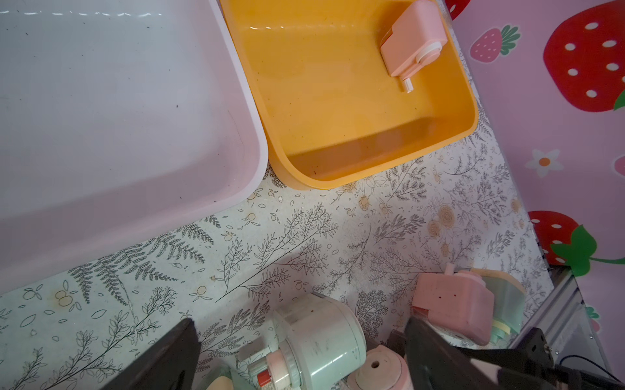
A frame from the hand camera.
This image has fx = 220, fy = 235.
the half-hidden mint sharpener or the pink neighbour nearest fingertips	the pink neighbour
